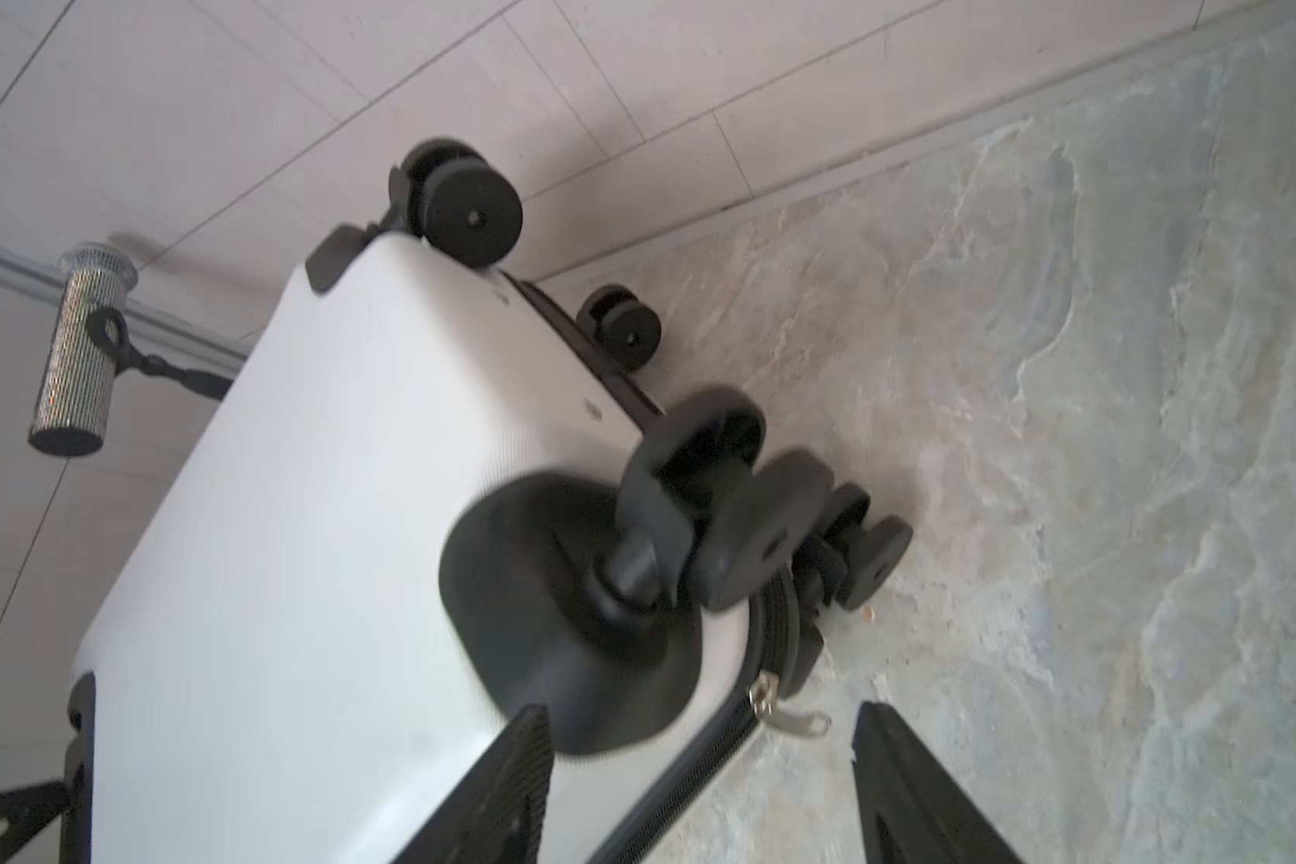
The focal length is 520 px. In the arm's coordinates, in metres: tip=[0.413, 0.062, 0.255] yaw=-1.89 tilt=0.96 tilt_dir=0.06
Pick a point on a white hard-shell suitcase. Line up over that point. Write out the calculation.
White hard-shell suitcase: pixel (304, 500)
Going straight down, the gripper lands at: (908, 682)
Offset right in the picture ≈ -0.197 m
Offset up in the picture ≈ 0.064 m
Picture right, in the arm's axes = (cos(yaw), sin(yaw)) = (cos(-1.89), sin(-1.89)) = (-0.314, -0.949)
Picture up, in the arm's axes = (-sin(yaw), cos(yaw)) = (0.949, -0.314)
Move = offset right · picture right + offset up · picture up = -0.197 · (-0.314, -0.949) + 0.064 · (0.949, -0.314) = (0.123, 0.167) m
New position = tip + move = (0.413, 0.062) + (0.123, 0.167) = (0.536, 0.229) m
Distance to move = √(0.123² + 0.167²) = 0.207 m
Lined up already (within 0.02 m)? 0.207 ≥ 0.02, so no
